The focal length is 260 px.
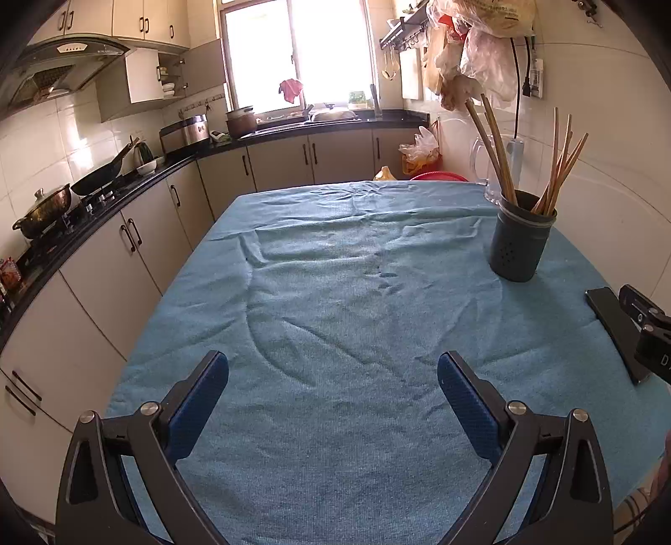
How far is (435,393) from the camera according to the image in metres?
0.19

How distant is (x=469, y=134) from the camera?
839 mm

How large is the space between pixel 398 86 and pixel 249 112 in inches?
42.63

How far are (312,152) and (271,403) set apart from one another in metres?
1.44

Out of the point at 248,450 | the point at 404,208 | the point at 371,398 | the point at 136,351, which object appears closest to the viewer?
the point at 248,450

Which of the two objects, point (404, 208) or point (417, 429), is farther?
point (404, 208)

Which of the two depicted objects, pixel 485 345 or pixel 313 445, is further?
pixel 485 345

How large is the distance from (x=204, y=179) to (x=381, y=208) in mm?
1424

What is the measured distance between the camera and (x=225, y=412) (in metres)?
0.18

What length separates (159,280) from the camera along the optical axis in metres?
1.02

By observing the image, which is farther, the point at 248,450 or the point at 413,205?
the point at 413,205

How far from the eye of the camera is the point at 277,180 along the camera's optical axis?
57.61 inches

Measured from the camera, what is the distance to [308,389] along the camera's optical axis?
20.3 cm

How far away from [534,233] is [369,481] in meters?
0.30

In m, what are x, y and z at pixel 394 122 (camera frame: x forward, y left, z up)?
(1.243, -0.344, 0.890)

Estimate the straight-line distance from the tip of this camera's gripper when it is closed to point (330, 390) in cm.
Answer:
9.1

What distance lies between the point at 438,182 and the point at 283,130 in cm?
109.3

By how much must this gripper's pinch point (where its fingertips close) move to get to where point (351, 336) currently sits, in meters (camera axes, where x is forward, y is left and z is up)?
(0.114, -0.017, -0.021)

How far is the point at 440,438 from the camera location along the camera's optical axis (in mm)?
155

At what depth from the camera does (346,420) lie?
0.585 ft

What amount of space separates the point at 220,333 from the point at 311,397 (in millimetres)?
126

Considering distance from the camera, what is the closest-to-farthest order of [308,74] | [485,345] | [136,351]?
[485,345] < [136,351] < [308,74]

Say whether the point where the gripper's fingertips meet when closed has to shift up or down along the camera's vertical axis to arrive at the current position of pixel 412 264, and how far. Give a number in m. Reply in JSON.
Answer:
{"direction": "up", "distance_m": 0.054}

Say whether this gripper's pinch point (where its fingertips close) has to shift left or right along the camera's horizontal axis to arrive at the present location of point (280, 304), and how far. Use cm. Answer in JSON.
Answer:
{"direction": "left", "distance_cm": 6.0}

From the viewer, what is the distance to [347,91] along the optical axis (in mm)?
1582

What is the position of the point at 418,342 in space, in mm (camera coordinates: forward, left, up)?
(230, -80, -60)

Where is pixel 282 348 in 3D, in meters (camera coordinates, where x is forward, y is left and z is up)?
(0.239, 0.049, -0.066)
